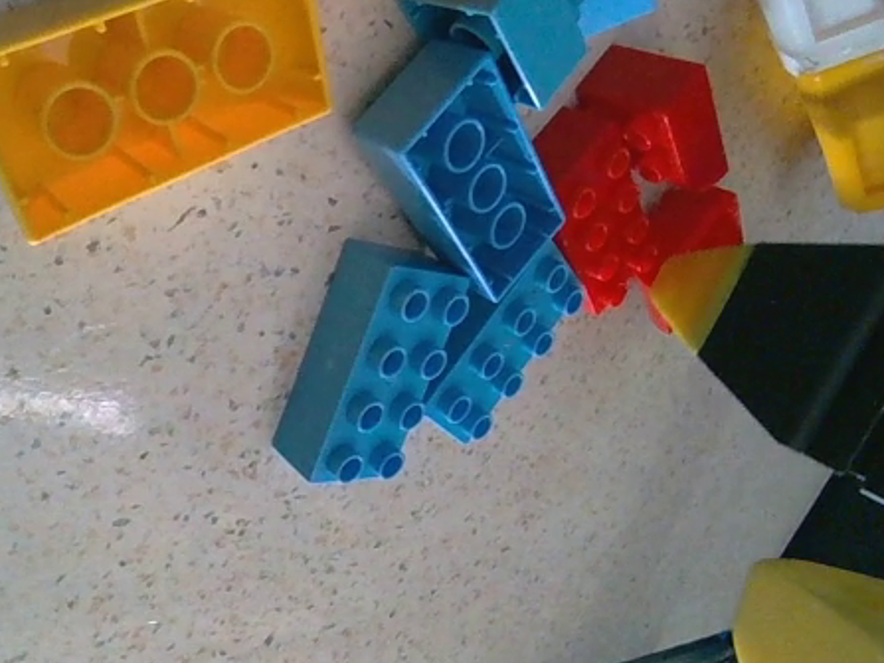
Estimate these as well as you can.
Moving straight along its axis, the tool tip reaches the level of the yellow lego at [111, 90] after 64 mm.
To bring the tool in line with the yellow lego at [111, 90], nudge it left.
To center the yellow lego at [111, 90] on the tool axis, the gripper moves 41 mm to the left and 47 mm up.
